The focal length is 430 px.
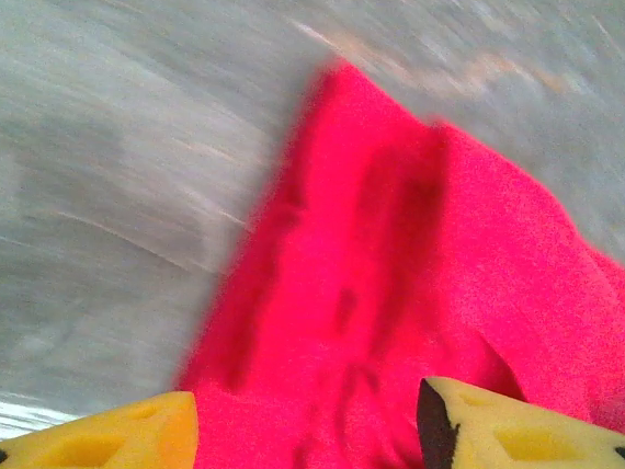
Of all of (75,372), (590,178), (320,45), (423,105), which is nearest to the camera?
(75,372)

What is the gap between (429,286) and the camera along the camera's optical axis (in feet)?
0.593

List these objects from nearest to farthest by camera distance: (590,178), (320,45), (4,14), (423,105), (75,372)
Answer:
(4,14) < (75,372) < (320,45) < (423,105) < (590,178)

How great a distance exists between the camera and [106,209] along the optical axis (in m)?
0.144

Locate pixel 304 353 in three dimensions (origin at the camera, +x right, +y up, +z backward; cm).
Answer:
(-0.3, -4.7, -16.8)

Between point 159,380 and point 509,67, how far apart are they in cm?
22.3

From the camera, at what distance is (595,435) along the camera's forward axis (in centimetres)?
6.6

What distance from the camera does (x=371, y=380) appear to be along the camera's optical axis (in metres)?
0.187

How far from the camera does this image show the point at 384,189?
182 millimetres

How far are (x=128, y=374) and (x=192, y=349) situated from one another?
2.4 cm

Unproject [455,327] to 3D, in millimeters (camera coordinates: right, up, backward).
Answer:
(61, -39, -184)

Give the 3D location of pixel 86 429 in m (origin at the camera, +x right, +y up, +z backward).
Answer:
(-0.039, -0.033, -0.071)

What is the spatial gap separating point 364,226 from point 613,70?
0.208 metres

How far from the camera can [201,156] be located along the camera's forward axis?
156 millimetres

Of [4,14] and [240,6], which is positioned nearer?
[4,14]

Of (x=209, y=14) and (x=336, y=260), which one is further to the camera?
(x=336, y=260)

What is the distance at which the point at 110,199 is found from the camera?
0.144 m

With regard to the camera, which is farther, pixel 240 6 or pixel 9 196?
pixel 240 6

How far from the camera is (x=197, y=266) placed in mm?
162

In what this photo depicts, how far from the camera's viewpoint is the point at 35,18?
0.126 meters

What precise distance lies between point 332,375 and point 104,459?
0.404ft

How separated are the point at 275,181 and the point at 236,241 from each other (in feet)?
0.093
